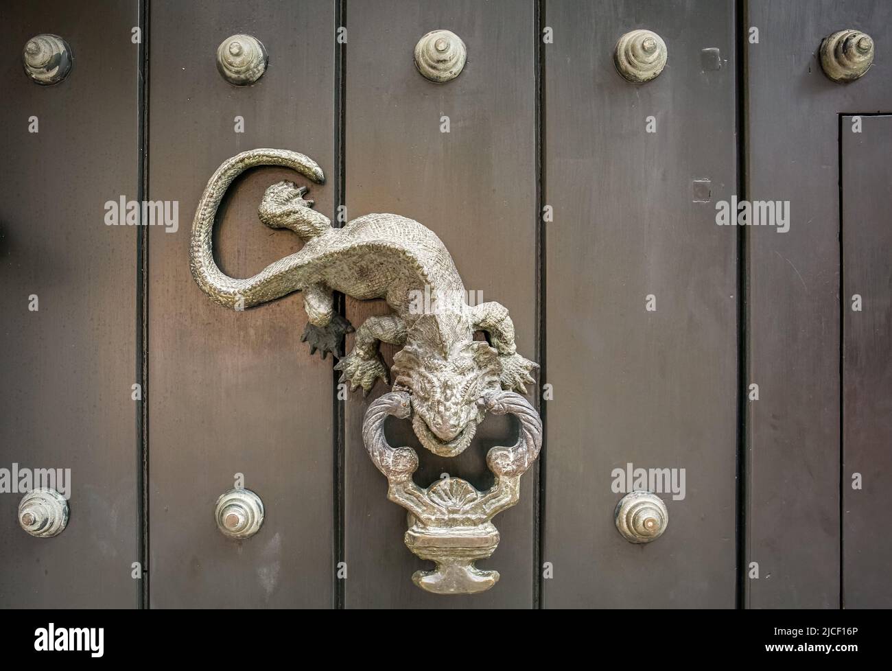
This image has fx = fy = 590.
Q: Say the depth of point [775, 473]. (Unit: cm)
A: 49.4 centimeters
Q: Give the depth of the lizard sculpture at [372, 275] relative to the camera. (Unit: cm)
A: 45.5 centimeters
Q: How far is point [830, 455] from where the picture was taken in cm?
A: 49.4 centimeters
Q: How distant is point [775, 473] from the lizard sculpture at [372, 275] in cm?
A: 36.9 centimeters
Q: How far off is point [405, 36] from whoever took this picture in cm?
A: 48.4 centimeters
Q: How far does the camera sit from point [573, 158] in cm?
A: 48.7 centimeters
